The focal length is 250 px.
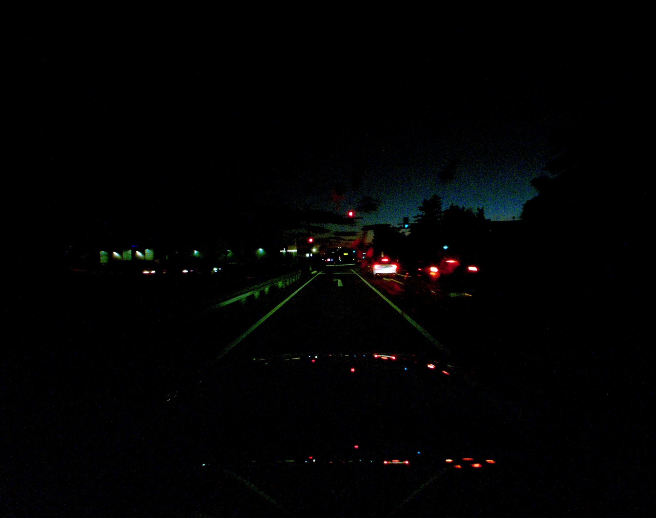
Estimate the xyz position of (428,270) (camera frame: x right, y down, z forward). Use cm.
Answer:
(305, 40, 782)

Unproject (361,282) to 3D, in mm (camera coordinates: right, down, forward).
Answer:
(1705, 1489, 14739)

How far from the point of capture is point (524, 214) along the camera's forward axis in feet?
170

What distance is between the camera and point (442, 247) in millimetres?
42552

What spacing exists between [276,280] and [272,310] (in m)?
3.69

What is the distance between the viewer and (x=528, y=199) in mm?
51048

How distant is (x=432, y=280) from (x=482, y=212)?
31.8 meters

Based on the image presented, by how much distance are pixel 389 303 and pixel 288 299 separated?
11.9 ft

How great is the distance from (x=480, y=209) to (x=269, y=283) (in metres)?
33.7

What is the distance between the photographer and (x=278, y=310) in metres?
7.18

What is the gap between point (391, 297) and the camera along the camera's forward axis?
9.08 metres

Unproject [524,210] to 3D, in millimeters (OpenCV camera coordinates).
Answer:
(40743, -9899, 52184)

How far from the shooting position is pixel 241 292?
6782 mm

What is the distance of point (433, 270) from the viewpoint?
7601 mm

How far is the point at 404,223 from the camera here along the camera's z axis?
30495 millimetres

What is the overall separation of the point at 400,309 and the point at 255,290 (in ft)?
14.6

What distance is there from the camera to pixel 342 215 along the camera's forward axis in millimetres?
27279
